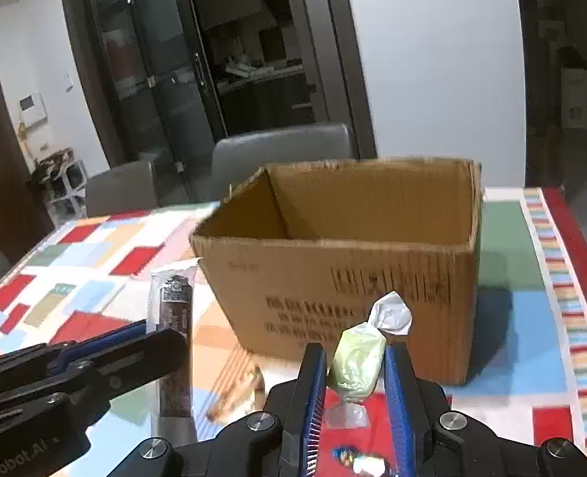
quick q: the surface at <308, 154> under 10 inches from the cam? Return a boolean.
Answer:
False
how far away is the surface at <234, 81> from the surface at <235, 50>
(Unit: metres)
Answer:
0.662 metres
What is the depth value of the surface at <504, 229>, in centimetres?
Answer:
44.2 centimetres
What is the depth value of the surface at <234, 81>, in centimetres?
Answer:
335.7 centimetres
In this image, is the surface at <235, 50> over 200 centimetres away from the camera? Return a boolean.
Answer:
True
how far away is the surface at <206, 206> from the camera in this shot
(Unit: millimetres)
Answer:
794 millimetres
